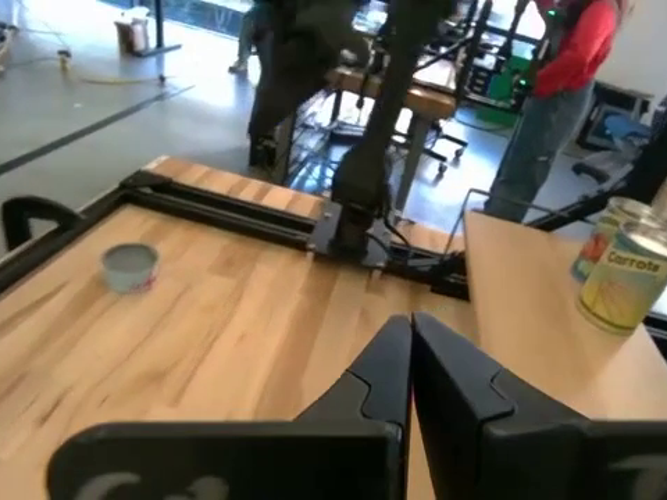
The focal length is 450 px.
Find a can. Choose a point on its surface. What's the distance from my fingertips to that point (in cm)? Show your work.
Where the fingertips would meet: pixel (409, 333), depth ≈ 11.0 cm
Can: pixel (642, 259), depth ≈ 42.8 cm
Ahead = object depth - fingertip depth = 42.8 - 11.0 = 31.8 cm
Right of the fingertips ≈ 25.3 cm
Down from the fingertips ≈ -1.5 cm
Straight-line distance = sqrt(ahead^2 + right^2 + down^2) = sqrt(31.8^2 + 25.3^2 + (-1.5)^2) = 40.7 cm
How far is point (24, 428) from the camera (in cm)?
39.5
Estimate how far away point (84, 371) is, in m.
0.455
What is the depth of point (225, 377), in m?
0.491
